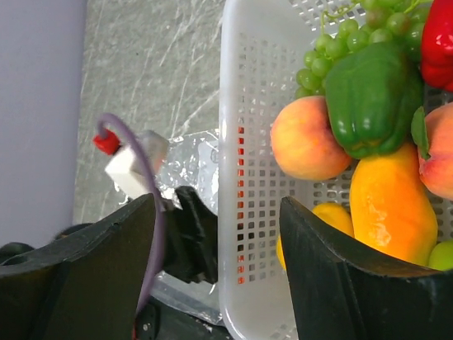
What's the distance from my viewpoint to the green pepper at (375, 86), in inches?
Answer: I'd say 9.3 inches.
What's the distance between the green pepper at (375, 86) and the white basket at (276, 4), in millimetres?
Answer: roughly 141 millimetres
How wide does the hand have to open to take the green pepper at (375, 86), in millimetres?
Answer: Roughly 75 millimetres.
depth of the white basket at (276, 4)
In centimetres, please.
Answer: Approximately 31.6 centimetres.
